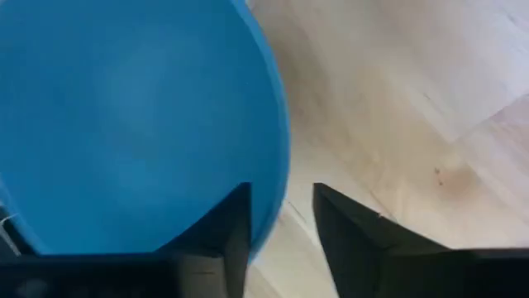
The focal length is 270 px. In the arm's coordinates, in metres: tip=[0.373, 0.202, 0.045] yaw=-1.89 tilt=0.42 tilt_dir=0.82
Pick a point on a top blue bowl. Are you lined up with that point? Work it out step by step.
Top blue bowl: pixel (144, 121)
Where the gripper would land: (314, 166)
Gap right in the picture ≈ -0.100 m
Gap up in the picture ≈ 0.024 m
Picture right, in the arm's axes = (cos(yaw), sin(yaw)) = (cos(-1.89), sin(-1.89)) = (-0.314, -0.949)
Picture up, in the arm's axes = (-sin(yaw), cos(yaw)) = (0.949, -0.314)
Move = gap right × picture right + gap up × picture up = -0.100 × (-0.314, -0.949) + 0.024 × (0.949, -0.314) = (0.054, 0.087) m
Target = tip + move = (0.373, 0.202) + (0.054, 0.087) = (0.427, 0.289) m
Length of the move = √(0.054² + 0.087²) = 0.102 m
Lined up (within 0.02 m)? 0.102 ≥ 0.02, so no
